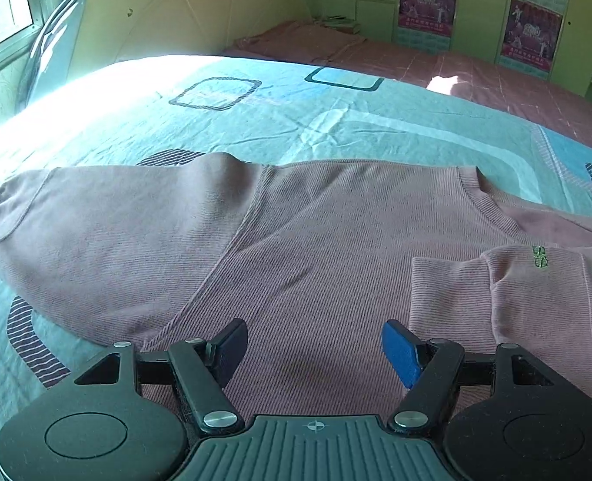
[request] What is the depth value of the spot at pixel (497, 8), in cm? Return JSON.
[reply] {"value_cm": 144.0}
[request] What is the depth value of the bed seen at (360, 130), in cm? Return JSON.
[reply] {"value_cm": 33.6}
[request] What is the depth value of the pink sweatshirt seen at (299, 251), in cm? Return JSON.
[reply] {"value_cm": 22.3}
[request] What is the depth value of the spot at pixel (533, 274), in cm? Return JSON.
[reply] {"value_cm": 18.3}
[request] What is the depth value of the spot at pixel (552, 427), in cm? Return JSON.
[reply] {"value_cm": 4.1}
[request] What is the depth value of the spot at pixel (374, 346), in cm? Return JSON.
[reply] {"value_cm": 17.4}
